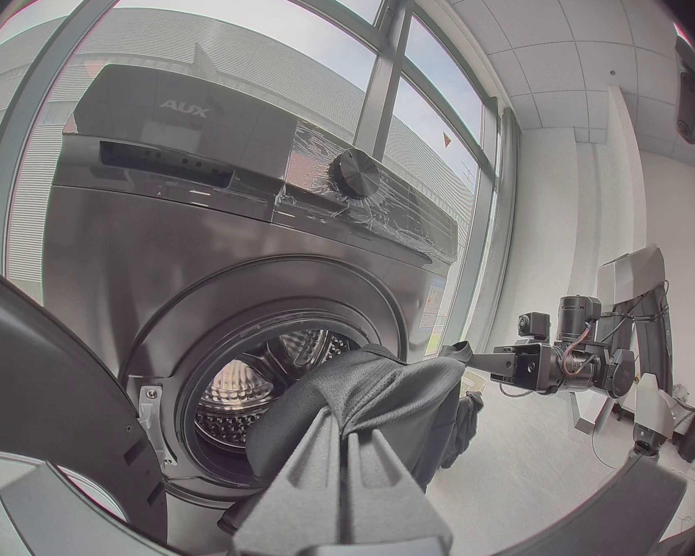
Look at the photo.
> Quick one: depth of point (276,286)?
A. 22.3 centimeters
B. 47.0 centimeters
A. 22.3 centimeters
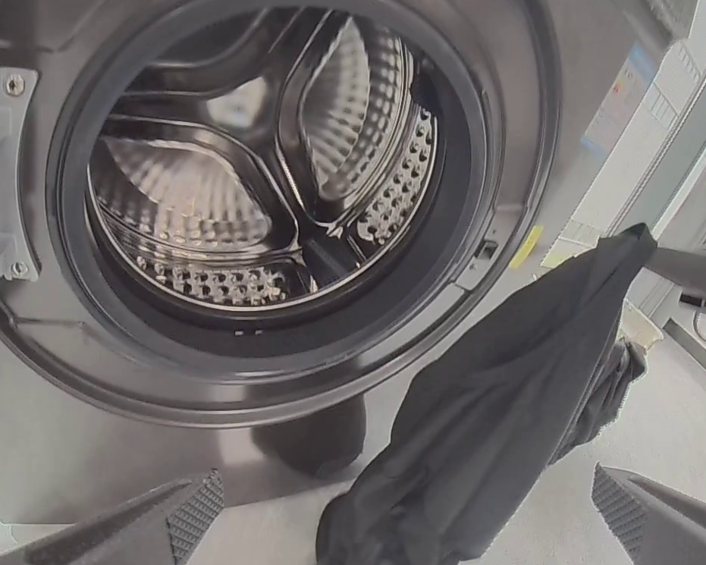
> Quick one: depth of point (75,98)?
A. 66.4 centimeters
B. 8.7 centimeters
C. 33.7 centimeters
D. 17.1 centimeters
D. 17.1 centimeters
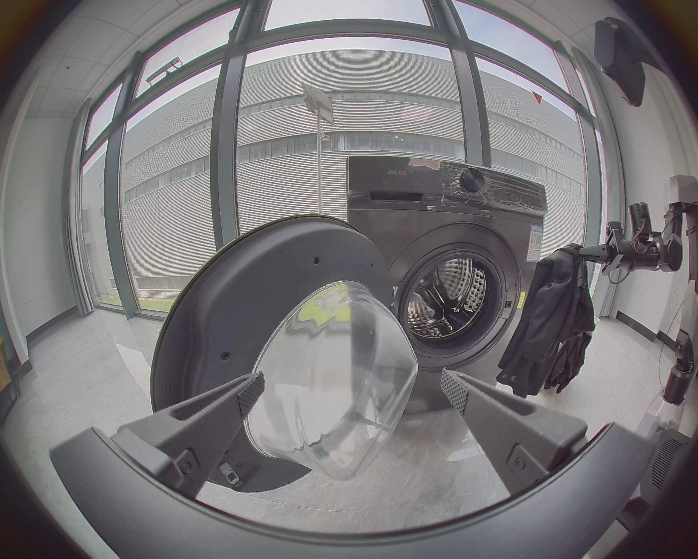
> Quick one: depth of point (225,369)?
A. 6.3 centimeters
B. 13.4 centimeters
B. 13.4 centimeters
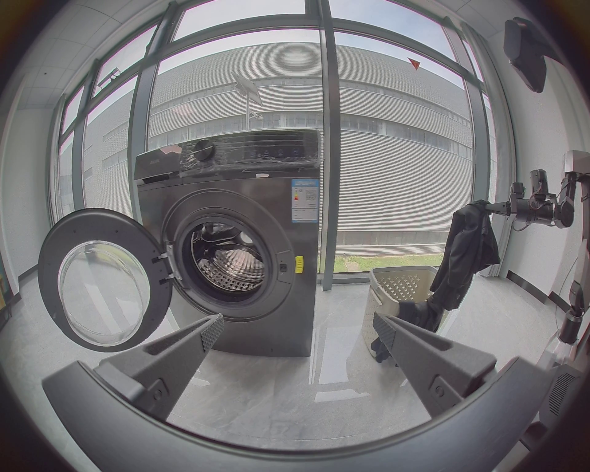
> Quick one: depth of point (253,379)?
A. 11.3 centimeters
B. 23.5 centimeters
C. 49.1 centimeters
C. 49.1 centimeters
